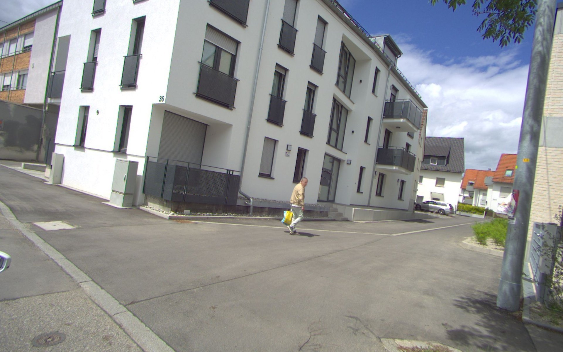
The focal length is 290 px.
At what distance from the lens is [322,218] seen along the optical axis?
1360cm

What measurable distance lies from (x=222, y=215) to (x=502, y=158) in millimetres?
57615

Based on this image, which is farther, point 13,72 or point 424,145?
point 424,145

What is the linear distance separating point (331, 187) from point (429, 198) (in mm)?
31546

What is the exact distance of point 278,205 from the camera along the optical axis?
1166 centimetres

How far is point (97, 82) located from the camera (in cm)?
1101

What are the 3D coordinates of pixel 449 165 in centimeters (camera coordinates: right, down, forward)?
(2430, -262, 4206)

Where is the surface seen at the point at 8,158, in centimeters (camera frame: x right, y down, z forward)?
(-1677, -147, 1770)

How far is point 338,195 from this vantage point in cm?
1738

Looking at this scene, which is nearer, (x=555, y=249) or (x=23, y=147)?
(x=555, y=249)

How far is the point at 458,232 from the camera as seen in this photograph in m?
16.6

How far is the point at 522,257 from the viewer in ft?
14.3

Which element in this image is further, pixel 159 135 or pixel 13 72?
pixel 13 72

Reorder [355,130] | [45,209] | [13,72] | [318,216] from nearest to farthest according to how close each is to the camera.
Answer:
[45,209]
[318,216]
[355,130]
[13,72]

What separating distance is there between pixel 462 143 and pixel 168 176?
47566 millimetres

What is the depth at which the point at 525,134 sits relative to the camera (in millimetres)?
4404

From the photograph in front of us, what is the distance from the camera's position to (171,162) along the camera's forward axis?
400 inches

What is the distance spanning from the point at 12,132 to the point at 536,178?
963 inches

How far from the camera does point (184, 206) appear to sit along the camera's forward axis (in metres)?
8.83

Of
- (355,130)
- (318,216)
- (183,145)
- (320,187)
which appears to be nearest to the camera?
(183,145)

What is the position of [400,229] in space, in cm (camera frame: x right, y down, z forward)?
(579, 218, 1424)

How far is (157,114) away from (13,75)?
2300 cm

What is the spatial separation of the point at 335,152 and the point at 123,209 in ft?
35.4
